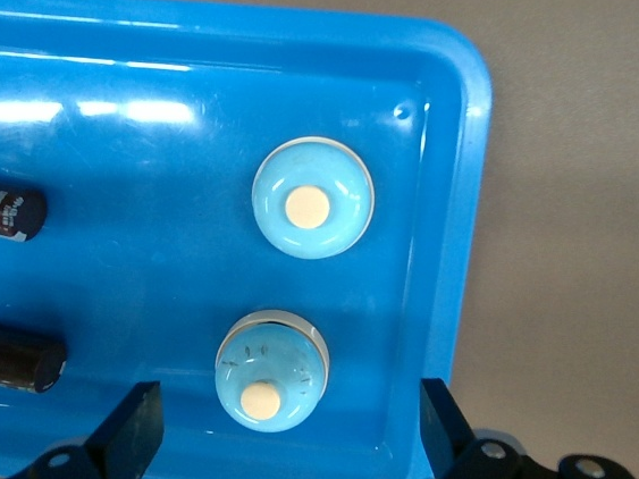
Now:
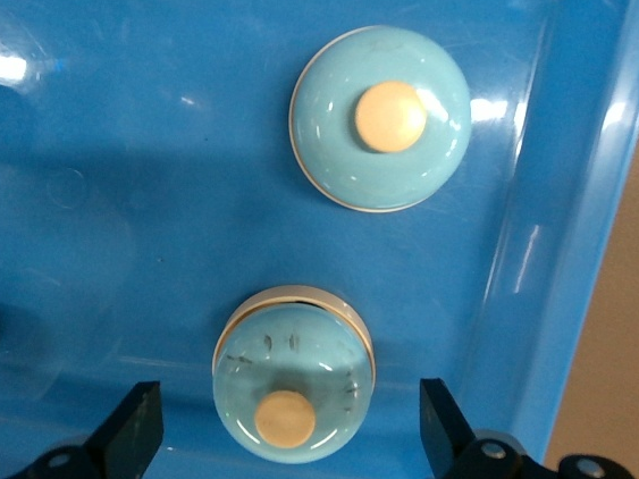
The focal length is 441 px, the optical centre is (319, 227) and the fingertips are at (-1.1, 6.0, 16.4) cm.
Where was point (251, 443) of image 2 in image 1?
[241, 418]
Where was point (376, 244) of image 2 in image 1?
[321, 277]
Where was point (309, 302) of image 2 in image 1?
[275, 321]
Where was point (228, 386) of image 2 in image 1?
[224, 382]
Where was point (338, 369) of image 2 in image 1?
[295, 366]
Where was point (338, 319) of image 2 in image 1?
[294, 332]
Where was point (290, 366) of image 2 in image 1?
[262, 366]
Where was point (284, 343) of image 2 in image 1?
[258, 351]
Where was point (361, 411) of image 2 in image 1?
[315, 393]
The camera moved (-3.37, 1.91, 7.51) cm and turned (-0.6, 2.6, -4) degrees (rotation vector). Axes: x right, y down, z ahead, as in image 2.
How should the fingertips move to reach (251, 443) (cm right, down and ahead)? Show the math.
Match in image 1: (241, 418)
Lens distortion: small
Without the rotation = (241, 418) rotated by (0.6, -2.6, 4) degrees = (207, 408)
Shift in x = 207 - 251 = -44 px
Pixels from centre = 207 - 319 = -112 px
Depth = (focal length * move right - pixels from centre * move ahead) / shift = (441 * (-3.37) - (-112) * 7.51) / (-44) = (-1486.17 - (-841.12)) / (-44) = -645.05 / (-44) = 14.7 cm
Right of the camera = (x - centre x) * depth / focal length = (251 - 319) * 14.7 / 441 = -2.3 cm
Down from the camera = (y - centre y) * depth / focal length = (443 - 227) * 14.7 / 441 = 7.2 cm
From the fingertips = (right, down, depth) - fingertips = (-2.3, 7.2, 14.7) - (-1.1, 6.0, 16.4) = (-1.2, 1.2, -1.7) cm
Between the fingers? maybe
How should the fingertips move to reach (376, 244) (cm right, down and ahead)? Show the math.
Match in image 1: (321, 277)
Lens distortion: small
Without the rotation = (321, 277) rotated by (0.6, -2.6, 4) degrees = (298, 272)
Shift in x = 298 - 376 = -78 px
Pixels from centre = 298 - 319 = -21 px
Depth = (focal length * move right - pixels from centre * move ahead) / shift = (441 * (-3.37) - (-21) * 7.51) / (-78) = (-1486.17 - (-157.71)) / (-78) = -1328.46 / (-78) = 17.0 cm
Right of the camera = (x - centre x) * depth / focal length = (376 - 319) * 17.0 / 441 = 2.2 cm
Down from the camera = (y - centre y) * depth / focal length = (244 - 227) * 17.0 / 441 = 0.7 cm
From the fingertips = (right, down, depth) - fingertips = (2.2, 0.7, 17.0) - (-1.1, 6.0, 16.4) = (3.3, -5.3, 0.6) cm
Between the fingers? no
